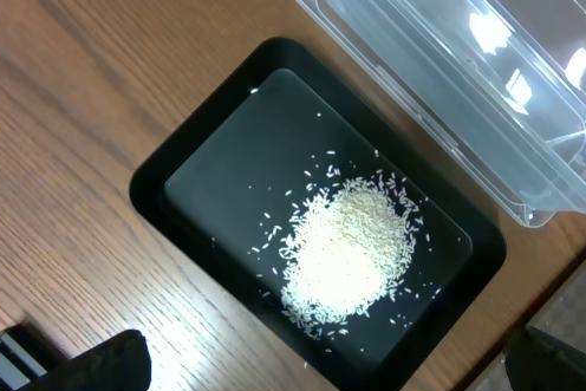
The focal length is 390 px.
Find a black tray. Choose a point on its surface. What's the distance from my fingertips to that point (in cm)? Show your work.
Where the fingertips would meet: at (321, 349), depth ≈ 9.5 cm
Black tray: at (281, 116), depth ≈ 34.8 cm
Ahead = object depth - fingertip depth = 34.8 - 9.5 = 25.3 cm
Right of the fingertips ≈ -3.9 cm
Down from the fingertips ≈ -12.2 cm
Straight-line distance = √(ahead² + right² + down²) = √(25.3² + (-3.9)² + (-12.2)²) = 28.4 cm
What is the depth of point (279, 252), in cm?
34.1
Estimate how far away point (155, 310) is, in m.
0.33
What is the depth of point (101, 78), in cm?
33.5
